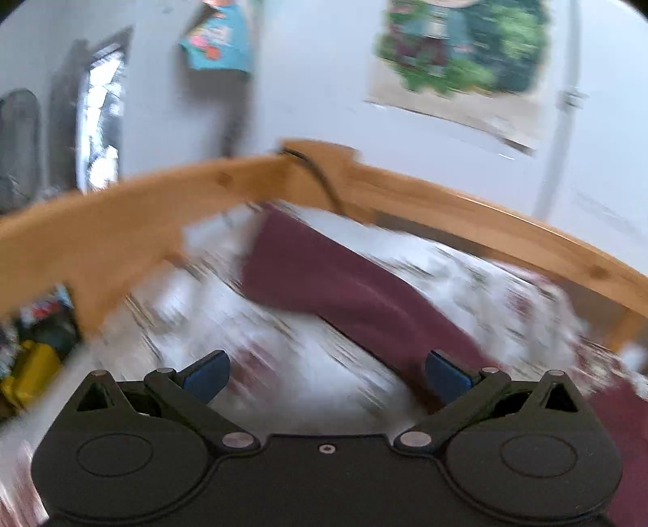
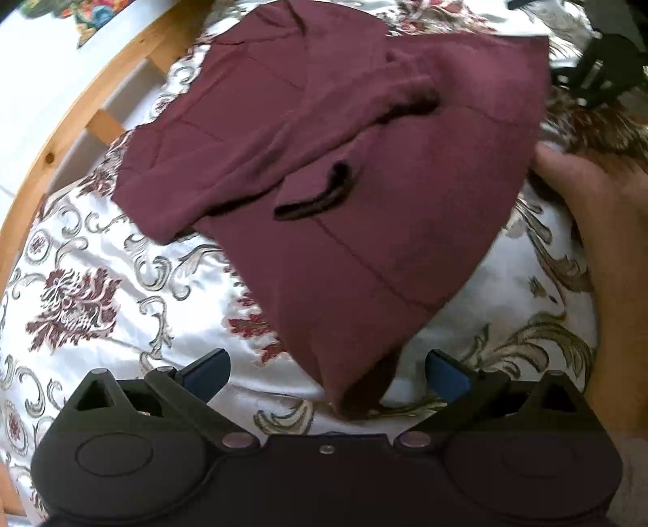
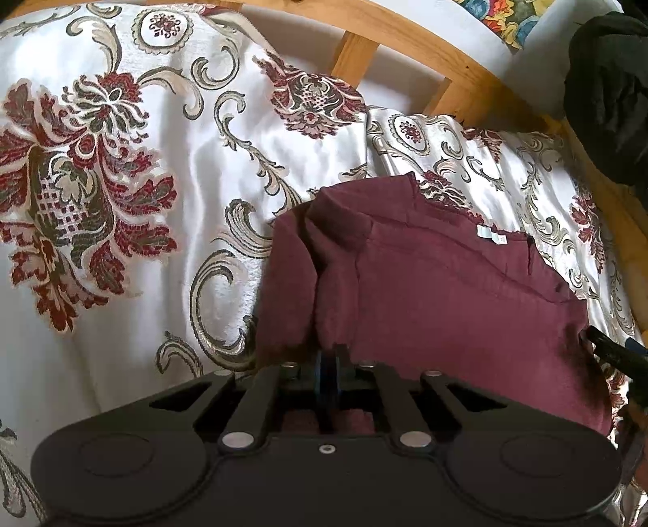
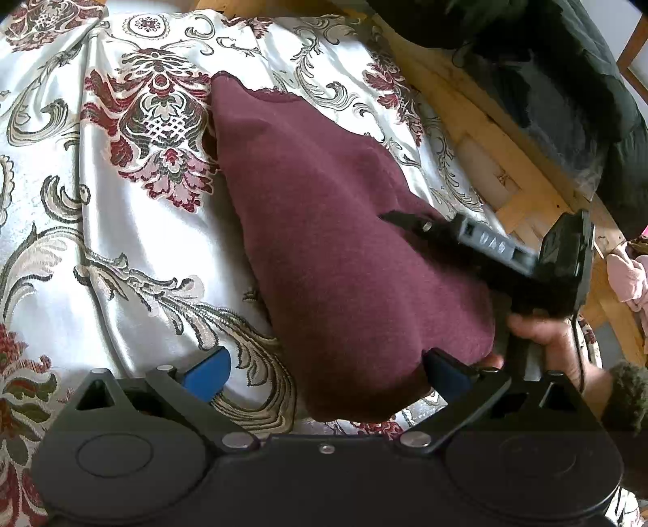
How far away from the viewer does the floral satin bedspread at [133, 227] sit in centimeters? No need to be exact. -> Somewhere near 14 cm.
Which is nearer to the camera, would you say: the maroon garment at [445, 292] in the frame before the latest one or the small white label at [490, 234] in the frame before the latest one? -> Closer: the maroon garment
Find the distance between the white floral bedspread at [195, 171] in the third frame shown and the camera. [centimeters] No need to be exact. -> Roughly 20 cm.
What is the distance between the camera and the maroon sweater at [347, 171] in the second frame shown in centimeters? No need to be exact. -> The camera is 21 cm from the maroon sweater at [347, 171] in the second frame shown.
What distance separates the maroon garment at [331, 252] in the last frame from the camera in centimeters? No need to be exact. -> 15 cm, roughly.
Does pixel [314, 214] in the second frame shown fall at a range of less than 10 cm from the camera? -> No.
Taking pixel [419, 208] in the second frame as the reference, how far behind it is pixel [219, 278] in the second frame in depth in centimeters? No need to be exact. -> The gap is 9 cm.
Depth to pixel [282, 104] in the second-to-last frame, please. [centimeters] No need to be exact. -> It's roughly 29 cm from the lens.
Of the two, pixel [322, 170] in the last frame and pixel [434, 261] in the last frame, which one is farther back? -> The farther one is pixel [434, 261] in the last frame.
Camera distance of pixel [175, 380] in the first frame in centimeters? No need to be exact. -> About 9 cm.
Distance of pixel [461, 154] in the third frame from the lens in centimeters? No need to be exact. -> 38 cm, roughly.
